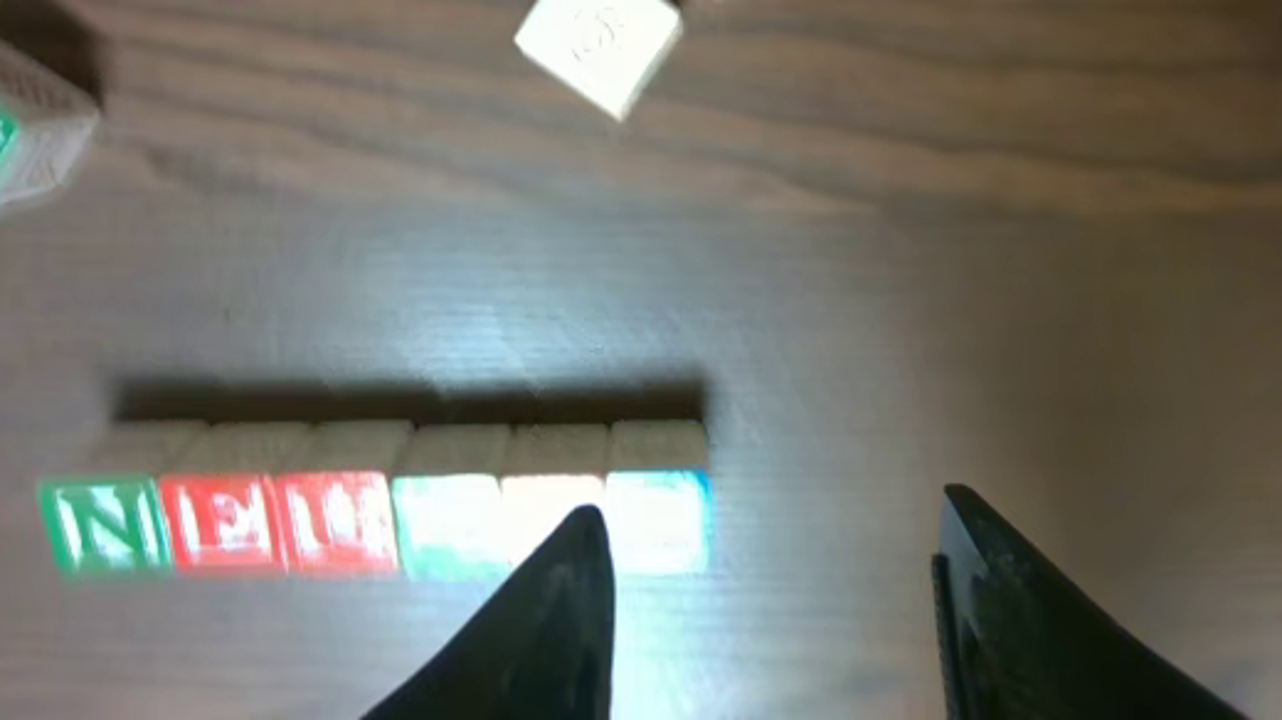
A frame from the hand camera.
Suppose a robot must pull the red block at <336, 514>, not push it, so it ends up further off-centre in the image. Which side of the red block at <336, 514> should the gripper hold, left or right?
Left
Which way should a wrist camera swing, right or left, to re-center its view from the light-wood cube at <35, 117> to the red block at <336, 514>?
Right
